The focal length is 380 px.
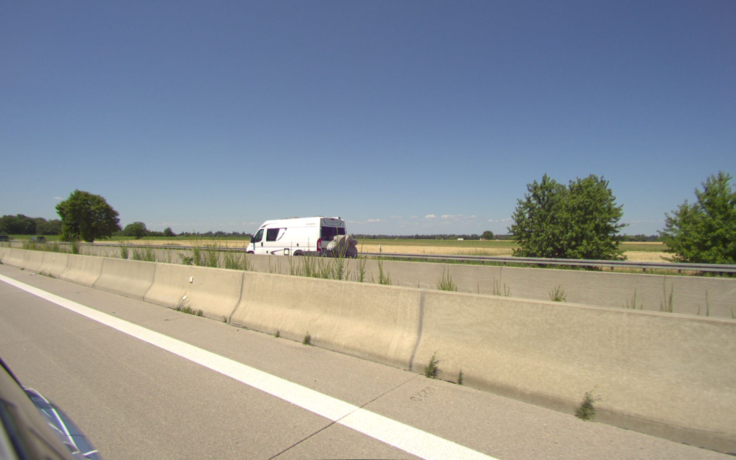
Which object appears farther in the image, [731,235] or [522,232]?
[522,232]

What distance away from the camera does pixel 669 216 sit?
70.6ft

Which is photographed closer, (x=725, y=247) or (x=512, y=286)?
(x=512, y=286)

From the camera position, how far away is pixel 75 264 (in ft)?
40.9

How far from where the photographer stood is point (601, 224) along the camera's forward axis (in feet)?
74.2

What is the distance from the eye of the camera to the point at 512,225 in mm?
26533

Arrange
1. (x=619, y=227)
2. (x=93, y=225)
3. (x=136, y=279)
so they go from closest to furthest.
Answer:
(x=136, y=279), (x=619, y=227), (x=93, y=225)

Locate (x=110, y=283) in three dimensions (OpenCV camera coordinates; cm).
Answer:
(-656, 139, 998)

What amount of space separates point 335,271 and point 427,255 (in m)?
18.8

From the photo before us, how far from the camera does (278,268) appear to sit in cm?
930

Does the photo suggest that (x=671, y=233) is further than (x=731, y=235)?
Yes

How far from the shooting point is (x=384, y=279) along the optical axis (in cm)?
695

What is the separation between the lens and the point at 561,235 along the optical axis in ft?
78.4

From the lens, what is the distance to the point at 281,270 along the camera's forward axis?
7.77 meters

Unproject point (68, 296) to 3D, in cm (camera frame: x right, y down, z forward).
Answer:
(-704, 159, 916)

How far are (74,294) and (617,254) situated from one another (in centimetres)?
2522

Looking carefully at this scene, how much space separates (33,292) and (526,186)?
2527cm

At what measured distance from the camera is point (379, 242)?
52.9 ft

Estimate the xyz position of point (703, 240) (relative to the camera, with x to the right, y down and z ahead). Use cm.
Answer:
(1763, 57, 1976)

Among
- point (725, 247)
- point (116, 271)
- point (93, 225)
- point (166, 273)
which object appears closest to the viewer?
point (166, 273)

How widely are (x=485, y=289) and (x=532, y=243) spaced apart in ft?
69.8

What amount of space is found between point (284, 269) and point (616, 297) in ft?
21.2

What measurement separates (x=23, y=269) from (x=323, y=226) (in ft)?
42.8
